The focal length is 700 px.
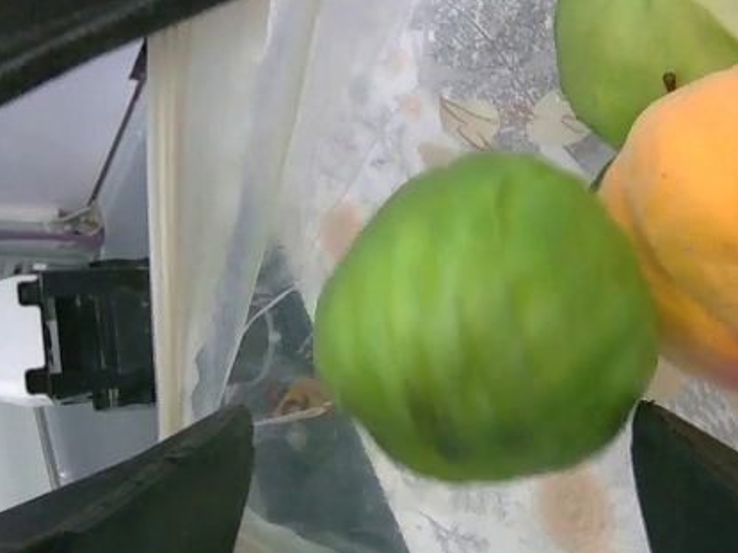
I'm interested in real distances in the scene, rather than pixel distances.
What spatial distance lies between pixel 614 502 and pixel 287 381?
246 mm

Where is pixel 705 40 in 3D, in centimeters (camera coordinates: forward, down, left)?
(18.2, -6.4, -9.0)

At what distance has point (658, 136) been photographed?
0.509 ft

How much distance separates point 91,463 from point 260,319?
39.2cm

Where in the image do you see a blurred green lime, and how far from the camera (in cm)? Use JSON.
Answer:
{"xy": [484, 313], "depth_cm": 12.5}

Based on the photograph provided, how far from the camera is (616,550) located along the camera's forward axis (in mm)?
279

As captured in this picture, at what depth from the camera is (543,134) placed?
318mm

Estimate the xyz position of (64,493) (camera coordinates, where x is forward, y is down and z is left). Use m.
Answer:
(0.097, 0.029, 0.041)

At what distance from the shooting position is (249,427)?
147mm

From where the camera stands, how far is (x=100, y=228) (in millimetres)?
746

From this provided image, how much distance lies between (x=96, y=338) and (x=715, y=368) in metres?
0.325

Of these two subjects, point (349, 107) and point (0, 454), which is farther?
point (0, 454)

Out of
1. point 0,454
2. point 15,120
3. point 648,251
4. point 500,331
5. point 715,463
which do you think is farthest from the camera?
point 0,454

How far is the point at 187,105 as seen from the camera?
0.092 m

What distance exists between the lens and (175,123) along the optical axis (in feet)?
0.306

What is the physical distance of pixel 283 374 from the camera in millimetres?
471

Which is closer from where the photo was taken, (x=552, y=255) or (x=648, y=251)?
(x=552, y=255)

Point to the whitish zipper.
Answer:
(169, 198)

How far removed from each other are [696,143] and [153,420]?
0.585 m
